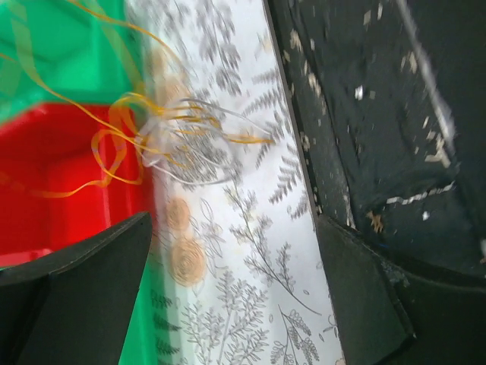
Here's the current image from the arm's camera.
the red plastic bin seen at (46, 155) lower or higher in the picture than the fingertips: higher
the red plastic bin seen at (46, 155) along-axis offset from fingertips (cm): 14
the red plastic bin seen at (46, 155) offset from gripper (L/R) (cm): 20 to the left
